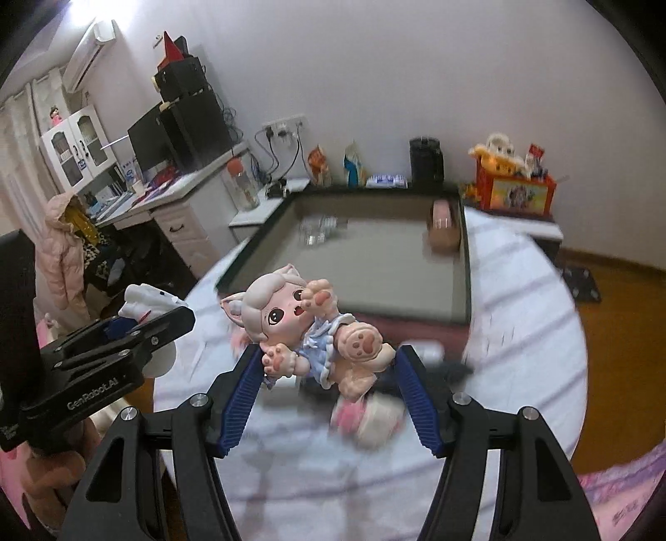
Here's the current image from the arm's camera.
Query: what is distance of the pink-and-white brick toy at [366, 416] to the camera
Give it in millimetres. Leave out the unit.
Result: 178
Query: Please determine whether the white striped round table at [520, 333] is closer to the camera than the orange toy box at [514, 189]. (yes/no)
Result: yes
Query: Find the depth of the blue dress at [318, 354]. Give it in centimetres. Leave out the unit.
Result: 10.4
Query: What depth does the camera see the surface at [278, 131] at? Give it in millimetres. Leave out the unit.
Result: 1107
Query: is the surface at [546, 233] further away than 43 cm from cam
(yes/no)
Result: yes
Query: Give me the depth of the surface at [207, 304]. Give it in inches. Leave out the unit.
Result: 13.9
